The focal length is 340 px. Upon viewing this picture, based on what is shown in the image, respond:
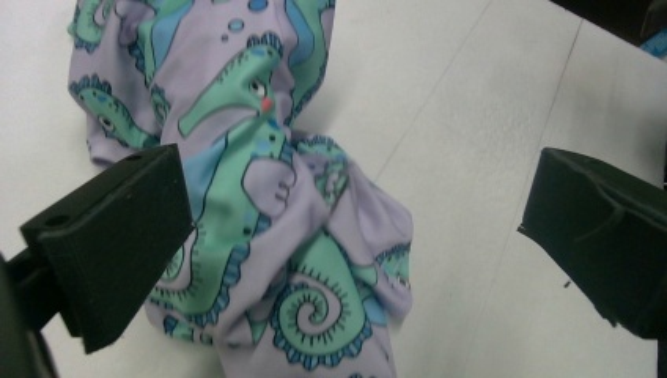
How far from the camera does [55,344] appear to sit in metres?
0.14

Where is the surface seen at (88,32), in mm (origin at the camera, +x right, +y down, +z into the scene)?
(-124, -79, 171)

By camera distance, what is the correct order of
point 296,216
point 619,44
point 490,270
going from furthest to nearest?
point 619,44
point 490,270
point 296,216

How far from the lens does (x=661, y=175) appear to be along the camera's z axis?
0.28 m

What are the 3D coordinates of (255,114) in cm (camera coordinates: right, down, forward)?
(-2.9, -2.8, 12.6)

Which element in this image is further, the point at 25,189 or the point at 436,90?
the point at 436,90

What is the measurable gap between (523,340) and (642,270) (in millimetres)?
155

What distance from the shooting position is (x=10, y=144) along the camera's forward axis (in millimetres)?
179

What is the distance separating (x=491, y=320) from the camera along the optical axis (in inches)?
7.56

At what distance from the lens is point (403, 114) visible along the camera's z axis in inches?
9.76

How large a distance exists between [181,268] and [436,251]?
143 mm

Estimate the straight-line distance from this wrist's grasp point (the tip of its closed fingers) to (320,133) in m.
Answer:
0.12

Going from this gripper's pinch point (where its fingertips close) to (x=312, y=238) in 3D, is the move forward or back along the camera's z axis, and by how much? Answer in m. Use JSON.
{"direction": "forward", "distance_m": 0.035}

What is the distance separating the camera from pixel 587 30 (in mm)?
355

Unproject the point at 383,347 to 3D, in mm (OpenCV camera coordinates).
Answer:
(21, 66, 143)

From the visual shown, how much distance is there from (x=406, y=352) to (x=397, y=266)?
0.141ft

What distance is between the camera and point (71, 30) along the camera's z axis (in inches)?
8.18

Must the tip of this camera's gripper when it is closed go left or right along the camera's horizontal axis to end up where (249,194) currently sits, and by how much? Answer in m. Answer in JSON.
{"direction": "left", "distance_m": 0.035}

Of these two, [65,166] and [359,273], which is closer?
[359,273]

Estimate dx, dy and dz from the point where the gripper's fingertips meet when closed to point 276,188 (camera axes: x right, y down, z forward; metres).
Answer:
(-0.027, 0.004, 0.024)

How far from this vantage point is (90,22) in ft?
0.56

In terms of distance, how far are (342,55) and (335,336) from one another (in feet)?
0.67

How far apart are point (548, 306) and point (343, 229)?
0.480ft

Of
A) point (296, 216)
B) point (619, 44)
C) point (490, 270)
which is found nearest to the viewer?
point (296, 216)

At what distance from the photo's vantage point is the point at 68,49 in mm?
214

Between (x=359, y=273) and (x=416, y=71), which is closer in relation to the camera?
(x=359, y=273)

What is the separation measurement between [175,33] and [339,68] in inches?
5.22
